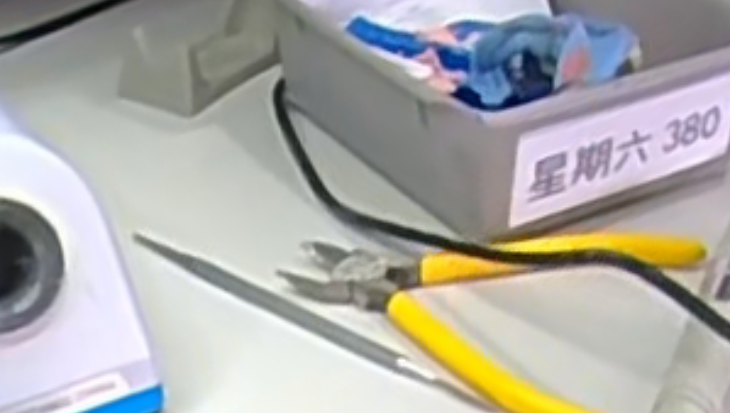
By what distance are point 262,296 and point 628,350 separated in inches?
5.21

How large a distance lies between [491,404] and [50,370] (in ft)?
0.456

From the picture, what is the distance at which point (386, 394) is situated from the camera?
1.629 ft

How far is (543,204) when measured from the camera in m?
0.582

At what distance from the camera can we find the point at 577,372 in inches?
20.16

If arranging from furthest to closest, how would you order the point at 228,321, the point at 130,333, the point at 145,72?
the point at 145,72 > the point at 228,321 > the point at 130,333

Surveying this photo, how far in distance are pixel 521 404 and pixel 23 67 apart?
350 mm

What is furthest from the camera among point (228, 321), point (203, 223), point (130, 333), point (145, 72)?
point (145, 72)

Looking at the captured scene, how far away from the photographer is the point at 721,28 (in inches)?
25.19

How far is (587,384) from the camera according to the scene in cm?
50.6

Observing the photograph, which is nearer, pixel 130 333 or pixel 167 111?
pixel 130 333

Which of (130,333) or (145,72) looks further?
(145,72)

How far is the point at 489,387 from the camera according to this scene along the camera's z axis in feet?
1.623

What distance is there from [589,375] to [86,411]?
16.6 centimetres

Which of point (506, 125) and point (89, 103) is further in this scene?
point (89, 103)

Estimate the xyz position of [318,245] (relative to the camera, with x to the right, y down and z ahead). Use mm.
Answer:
(-17, 15, 572)

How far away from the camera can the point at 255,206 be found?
0.607 metres

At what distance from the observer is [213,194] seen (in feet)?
2.035

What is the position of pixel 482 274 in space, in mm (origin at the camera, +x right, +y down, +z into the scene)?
(42, 24, 542)

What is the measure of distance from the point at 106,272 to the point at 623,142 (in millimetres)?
222

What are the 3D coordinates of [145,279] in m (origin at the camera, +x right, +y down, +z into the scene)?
(-0.079, 0.027, 0.555)

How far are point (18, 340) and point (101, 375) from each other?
2.8 centimetres

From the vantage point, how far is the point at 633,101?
58.4cm
